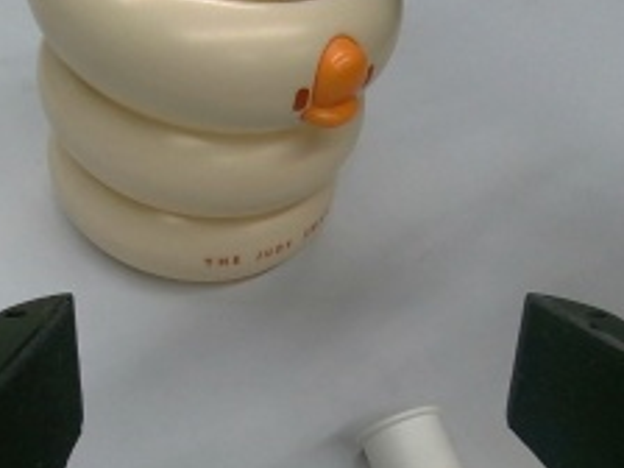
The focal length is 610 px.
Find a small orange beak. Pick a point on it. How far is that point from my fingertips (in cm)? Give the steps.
Where the fingertips would meet: at (310, 336), depth ≈ 11.2 cm
Small orange beak: at (330, 84), depth ≈ 14.6 cm
Ahead = object depth − fingertip depth = 14.6 − 11.2 = 3.4 cm
Right of the fingertips ≈ 0.8 cm
Down from the fingertips ≈ -6.0 cm
Distance = √(ahead² + right² + down²) = √(3.4² + 0.8² + (-6.0)²) = 6.9 cm
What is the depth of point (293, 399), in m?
0.197
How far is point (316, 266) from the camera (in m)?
0.229
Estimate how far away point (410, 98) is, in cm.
29.7
